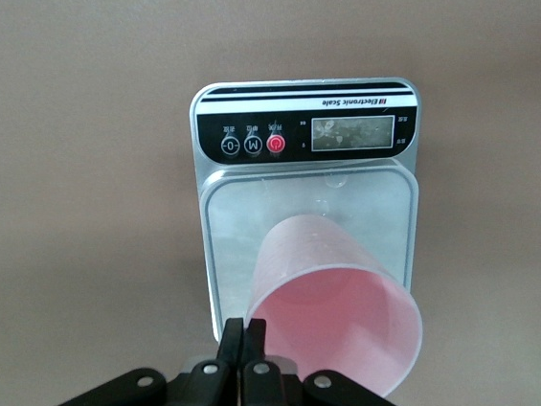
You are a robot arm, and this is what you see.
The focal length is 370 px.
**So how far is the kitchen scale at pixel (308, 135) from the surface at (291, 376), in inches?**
Around 6.1 in.

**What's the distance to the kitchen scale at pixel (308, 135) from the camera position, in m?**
Around 0.240 m.

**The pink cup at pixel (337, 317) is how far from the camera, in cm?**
Around 22.0 cm.

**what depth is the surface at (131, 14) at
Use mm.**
Around 223 mm.

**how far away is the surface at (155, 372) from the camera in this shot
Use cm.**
Around 11.5 cm.

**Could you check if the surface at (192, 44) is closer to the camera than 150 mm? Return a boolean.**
False

